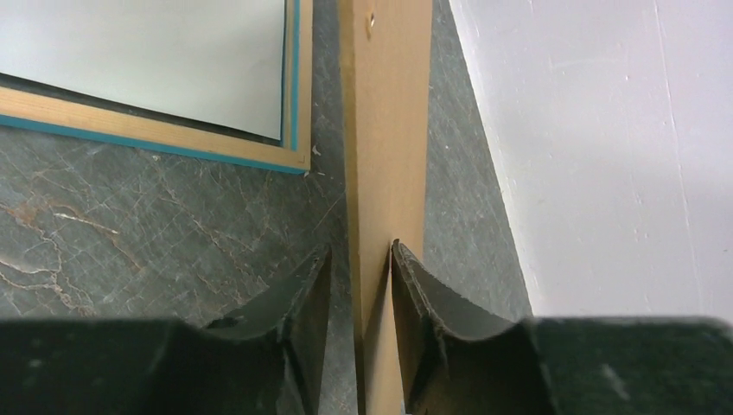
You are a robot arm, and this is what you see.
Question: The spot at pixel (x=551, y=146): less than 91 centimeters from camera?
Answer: Yes

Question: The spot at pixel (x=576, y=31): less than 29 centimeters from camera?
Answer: No

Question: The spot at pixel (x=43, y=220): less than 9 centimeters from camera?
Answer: No

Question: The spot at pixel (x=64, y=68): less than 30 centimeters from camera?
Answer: Yes

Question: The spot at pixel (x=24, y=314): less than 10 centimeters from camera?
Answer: No

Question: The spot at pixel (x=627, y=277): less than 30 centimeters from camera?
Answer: No

